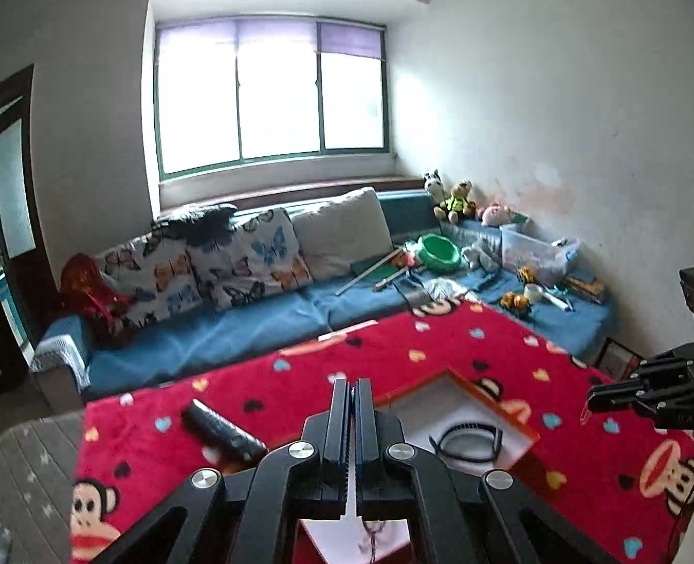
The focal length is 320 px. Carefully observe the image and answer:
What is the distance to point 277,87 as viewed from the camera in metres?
2.31

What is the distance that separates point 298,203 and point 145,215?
997mm

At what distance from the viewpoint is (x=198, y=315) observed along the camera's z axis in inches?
56.97

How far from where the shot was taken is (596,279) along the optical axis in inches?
54.63

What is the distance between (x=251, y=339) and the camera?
1234mm

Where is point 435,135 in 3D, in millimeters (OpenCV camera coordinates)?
(709, -1208, 2330)

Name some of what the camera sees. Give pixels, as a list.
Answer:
- chain [372,532]

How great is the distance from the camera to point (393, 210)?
212.2 centimetres

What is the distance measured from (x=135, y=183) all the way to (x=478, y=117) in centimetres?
224.7

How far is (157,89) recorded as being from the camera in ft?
6.04

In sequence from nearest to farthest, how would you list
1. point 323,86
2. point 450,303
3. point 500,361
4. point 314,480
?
point 314,480, point 500,361, point 450,303, point 323,86

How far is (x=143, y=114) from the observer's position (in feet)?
4.46

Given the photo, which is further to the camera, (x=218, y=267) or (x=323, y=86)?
(x=323, y=86)

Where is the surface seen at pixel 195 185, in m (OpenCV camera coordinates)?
(-1.141, -0.741, 2.122)

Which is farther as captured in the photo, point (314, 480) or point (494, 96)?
point (494, 96)

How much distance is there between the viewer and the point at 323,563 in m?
0.23

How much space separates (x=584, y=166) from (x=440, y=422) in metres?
1.72

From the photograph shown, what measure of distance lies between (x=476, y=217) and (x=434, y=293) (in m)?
0.88
